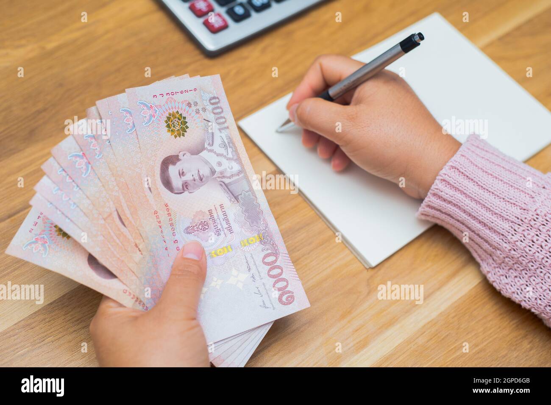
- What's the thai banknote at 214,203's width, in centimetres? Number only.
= 6.6
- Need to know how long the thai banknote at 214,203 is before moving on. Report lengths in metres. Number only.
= 0.165
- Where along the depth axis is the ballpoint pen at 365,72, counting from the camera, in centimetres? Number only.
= 44.4
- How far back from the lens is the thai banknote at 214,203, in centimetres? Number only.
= 41.6
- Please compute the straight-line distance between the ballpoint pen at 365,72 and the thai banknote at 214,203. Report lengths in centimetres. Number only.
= 13.7
